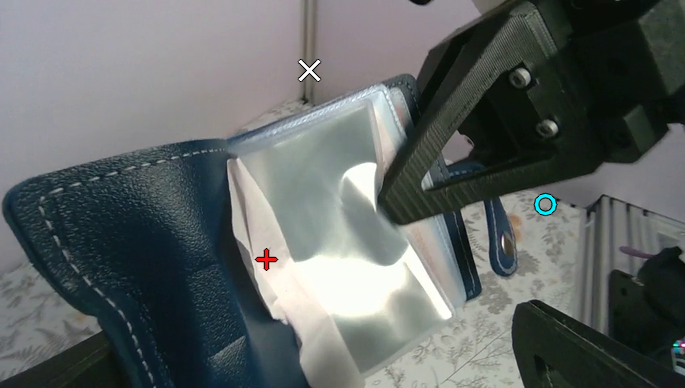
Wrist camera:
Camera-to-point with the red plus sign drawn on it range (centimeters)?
10.8

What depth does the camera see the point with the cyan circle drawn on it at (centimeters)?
68.0

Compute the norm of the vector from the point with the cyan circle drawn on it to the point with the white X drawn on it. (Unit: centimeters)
62.7

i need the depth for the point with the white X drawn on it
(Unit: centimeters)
89.8

